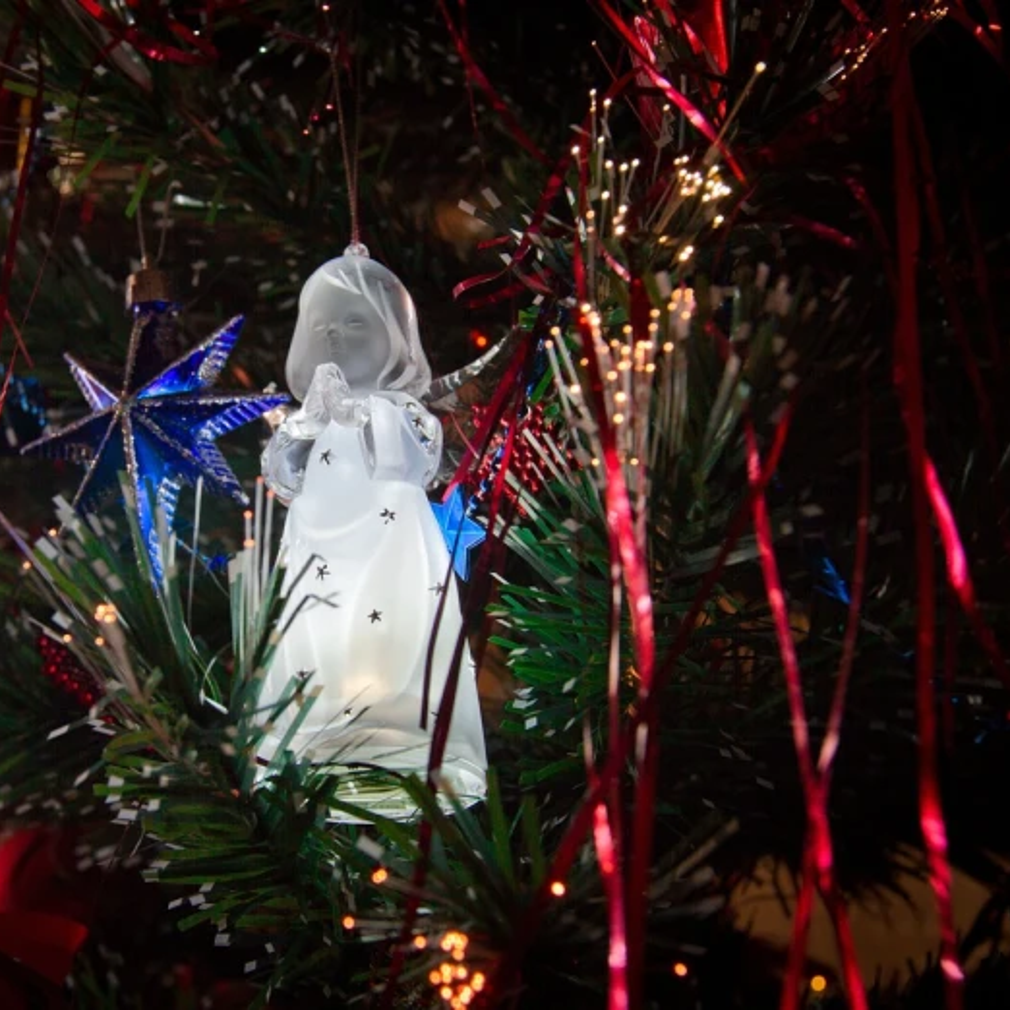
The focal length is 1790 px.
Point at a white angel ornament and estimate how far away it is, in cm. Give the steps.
Position in the image: (366, 544)
Opposite edges: (351, 246), (389, 815)
Size in pixels = √((389 − 351)² + (815 − 246)²) = 570 px
Actual size ≈ 10.7 cm
Depth = focal length × actual size ÷ size in pixels = 1790 × 10.7 ÷ 570 = 33.6 cm
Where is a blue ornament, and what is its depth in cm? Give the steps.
Position in the image: (157, 428)
Opposite edges: (84, 500), (242, 320)
Size in pixels = √((242 − 84)² + (500 − 320)²) = 240 px
Actual size ≈ 4.8 cm
Depth = focal length × actual size ÷ size in pixels = 1790 × 4.8 ÷ 240 = 35.8 cm
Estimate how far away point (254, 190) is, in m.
0.39
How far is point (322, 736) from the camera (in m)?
0.32
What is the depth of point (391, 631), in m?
0.33
